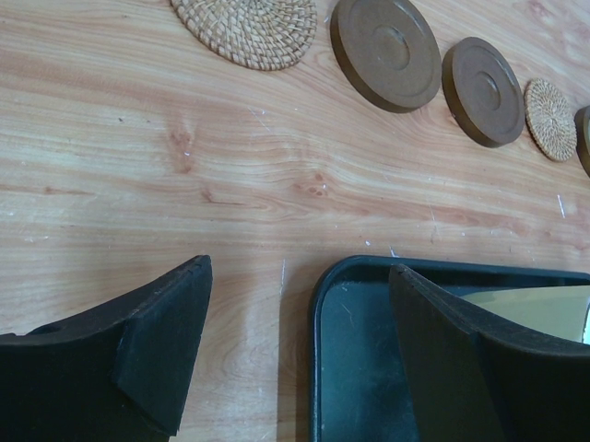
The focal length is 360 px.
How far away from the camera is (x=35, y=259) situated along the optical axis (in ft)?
0.538

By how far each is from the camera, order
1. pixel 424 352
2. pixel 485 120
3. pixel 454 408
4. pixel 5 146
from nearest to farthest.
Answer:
pixel 454 408 < pixel 424 352 < pixel 5 146 < pixel 485 120

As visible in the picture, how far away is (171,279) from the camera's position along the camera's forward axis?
11.4 cm

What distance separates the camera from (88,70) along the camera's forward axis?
0.188 meters

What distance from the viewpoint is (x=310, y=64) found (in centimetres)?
26.0

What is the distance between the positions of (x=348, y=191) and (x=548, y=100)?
31.4 centimetres

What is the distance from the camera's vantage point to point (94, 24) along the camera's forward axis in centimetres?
19.4

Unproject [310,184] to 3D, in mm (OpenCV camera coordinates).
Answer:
(6, -27, 242)

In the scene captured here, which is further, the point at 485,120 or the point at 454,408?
the point at 485,120

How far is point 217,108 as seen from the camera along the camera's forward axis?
0.720 feet

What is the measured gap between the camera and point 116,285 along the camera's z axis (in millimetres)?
178

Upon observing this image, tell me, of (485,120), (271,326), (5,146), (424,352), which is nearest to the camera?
(424,352)

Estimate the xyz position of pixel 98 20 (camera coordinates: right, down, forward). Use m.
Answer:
(-0.111, -0.112, 0.195)

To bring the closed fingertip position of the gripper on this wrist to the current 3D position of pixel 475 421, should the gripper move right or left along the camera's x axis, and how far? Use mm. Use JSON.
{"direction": "right", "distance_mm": 38}

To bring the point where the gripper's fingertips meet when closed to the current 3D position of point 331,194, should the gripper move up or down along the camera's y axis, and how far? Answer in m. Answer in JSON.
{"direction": "up", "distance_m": 0.039}

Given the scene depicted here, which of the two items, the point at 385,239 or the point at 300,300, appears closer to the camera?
the point at 300,300

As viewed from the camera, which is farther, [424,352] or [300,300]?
[300,300]

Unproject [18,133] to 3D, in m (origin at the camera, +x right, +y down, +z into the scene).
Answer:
(-0.134, -0.044, 0.169)

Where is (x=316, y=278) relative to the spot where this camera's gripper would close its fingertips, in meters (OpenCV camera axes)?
(0.011, 0.016, 0.082)

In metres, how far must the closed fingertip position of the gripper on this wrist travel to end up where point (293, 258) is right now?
0.077

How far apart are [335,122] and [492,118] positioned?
0.589 ft

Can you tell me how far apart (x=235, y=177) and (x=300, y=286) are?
79 mm

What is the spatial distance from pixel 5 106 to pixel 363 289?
0.729ft

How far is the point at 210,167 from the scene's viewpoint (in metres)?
0.211

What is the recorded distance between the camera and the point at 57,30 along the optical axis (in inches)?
7.28

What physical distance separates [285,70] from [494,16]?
0.296 meters

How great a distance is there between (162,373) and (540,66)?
0.513 meters
